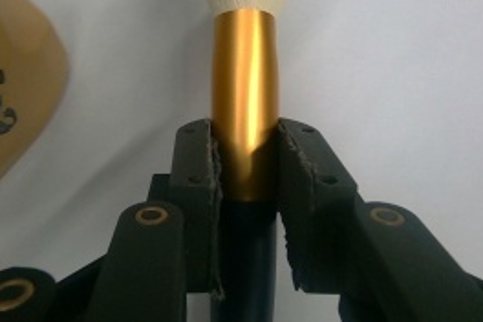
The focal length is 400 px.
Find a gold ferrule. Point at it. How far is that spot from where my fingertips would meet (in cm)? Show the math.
Where the fingertips would meet: at (244, 154), depth ≈ 11.4 cm
Gold ferrule: at (244, 116), depth ≈ 9.1 cm
Forward = object depth - fingertip depth = 9.1 - 11.4 = -2.3 cm
Right of the fingertips ≈ -0.2 cm
Down from the fingertips ≈ -1.0 cm
Distance = √(forward² + right² + down²) = √((-2.3)² + (-0.2)² + (-1.0)²) = 2.5 cm
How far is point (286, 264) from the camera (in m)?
0.118
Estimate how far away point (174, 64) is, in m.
0.135
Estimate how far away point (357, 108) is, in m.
0.133
